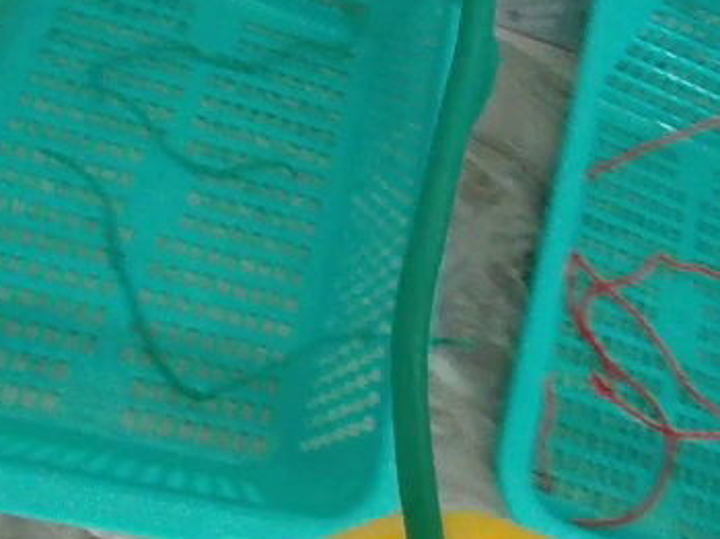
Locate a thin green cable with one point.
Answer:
[128, 286]

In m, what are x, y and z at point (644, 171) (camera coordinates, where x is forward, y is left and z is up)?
(0.523, -0.190, 0.065)

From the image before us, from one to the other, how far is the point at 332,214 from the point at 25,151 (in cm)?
16.2

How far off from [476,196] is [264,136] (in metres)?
0.13

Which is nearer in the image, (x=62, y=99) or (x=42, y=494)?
(x=42, y=494)

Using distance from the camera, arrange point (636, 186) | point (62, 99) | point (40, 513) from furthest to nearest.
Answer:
point (636, 186)
point (62, 99)
point (40, 513)

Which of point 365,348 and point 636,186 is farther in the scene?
point 636,186

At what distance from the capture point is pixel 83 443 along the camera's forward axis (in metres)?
0.38

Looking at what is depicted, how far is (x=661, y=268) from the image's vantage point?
497 millimetres

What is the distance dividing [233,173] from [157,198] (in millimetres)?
43

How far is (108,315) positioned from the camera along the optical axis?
40.7 cm

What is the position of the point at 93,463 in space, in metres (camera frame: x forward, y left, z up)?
(0.331, 0.106, -0.077)

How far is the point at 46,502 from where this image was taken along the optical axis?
0.28 metres

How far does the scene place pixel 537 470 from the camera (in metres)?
0.43

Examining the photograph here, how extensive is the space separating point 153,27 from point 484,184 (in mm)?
216

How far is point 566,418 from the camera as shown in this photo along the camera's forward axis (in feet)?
1.45

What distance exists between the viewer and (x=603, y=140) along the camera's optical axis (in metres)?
0.52

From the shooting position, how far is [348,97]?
489 mm
